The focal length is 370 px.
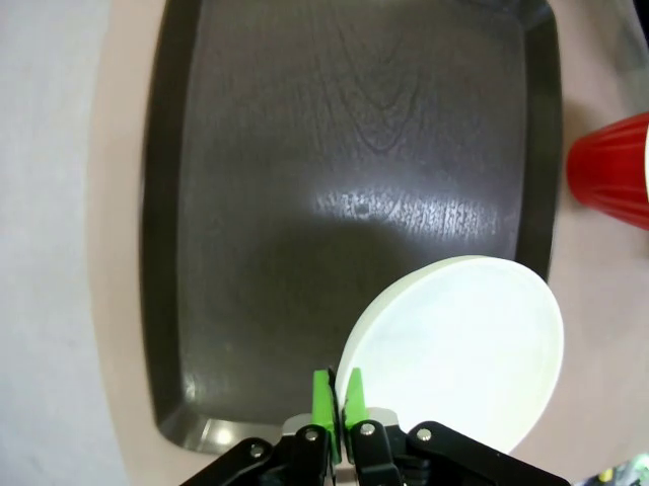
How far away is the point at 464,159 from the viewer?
0.243m

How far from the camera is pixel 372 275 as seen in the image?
25.3cm

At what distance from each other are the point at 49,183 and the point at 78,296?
0.392 metres

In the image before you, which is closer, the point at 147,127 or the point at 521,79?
the point at 147,127

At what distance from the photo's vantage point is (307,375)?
26.4cm

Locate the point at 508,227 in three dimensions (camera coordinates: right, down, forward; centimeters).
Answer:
(13.8, -1.6, 25.3)

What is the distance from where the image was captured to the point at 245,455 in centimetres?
8.6

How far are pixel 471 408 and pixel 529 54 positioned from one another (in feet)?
0.846

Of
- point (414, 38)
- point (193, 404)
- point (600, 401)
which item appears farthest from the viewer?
point (600, 401)

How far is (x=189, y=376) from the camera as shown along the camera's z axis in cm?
25.9

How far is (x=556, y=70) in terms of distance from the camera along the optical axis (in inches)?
8.36

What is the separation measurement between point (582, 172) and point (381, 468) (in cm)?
26.2

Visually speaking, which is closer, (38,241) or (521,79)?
(521,79)

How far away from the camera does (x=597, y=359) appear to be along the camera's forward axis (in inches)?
11.28

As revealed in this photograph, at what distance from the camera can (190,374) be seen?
25.9cm

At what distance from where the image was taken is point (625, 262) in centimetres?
27.0

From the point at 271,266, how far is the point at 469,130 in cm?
17.0

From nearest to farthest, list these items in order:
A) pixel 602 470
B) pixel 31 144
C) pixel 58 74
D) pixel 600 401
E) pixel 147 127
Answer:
pixel 147 127
pixel 600 401
pixel 602 470
pixel 58 74
pixel 31 144

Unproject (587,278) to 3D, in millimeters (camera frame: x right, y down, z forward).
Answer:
(236, 27, 270)

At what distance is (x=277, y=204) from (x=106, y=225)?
5.07 inches

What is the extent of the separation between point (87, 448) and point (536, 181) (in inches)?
67.69

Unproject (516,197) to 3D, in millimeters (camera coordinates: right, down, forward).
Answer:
(145, -38, 249)
